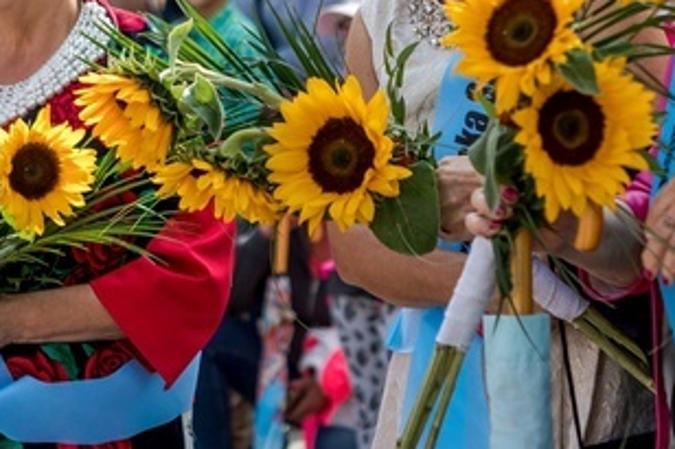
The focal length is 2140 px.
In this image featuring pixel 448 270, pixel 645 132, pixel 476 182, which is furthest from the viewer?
pixel 448 270

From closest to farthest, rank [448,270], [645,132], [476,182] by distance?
[645,132] → [476,182] → [448,270]

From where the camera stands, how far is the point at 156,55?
320cm

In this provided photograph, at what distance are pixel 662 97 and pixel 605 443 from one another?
659mm

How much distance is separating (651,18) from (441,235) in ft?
1.78

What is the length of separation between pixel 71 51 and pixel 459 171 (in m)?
0.98

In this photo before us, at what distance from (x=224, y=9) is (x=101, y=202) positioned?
152 inches

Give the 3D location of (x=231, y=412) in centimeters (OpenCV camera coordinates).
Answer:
(-38, 68, 777)

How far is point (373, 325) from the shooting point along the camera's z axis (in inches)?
268

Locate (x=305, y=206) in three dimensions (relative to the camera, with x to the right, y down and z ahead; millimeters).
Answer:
(-42, -23, 2843)

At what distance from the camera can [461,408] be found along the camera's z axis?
12.2 feet

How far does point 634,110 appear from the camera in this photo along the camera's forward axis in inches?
100

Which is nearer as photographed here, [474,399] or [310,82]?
[310,82]

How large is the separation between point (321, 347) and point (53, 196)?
366 cm

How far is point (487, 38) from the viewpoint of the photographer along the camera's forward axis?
257 centimetres

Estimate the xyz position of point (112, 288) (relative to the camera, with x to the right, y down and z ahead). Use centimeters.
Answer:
(-37, 11, 356)

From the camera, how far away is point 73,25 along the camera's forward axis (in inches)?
152

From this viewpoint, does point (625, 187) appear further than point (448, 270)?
No

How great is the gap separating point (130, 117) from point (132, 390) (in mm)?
729

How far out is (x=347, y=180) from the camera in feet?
9.33

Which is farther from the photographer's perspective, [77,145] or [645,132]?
[77,145]

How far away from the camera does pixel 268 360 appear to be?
23.1 feet

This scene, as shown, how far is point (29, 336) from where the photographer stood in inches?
141
